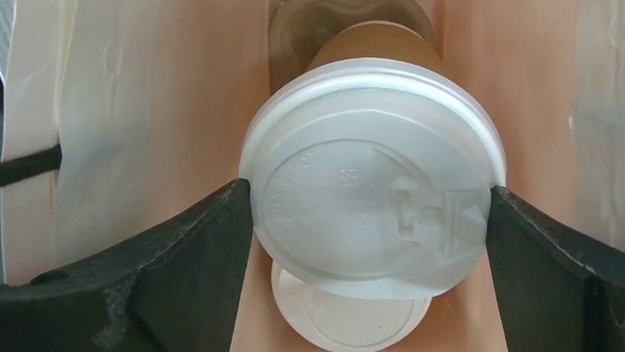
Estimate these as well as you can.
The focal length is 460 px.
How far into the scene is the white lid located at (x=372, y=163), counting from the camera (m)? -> 0.132 m.
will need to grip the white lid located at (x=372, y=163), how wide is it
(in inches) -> 2.9 in.
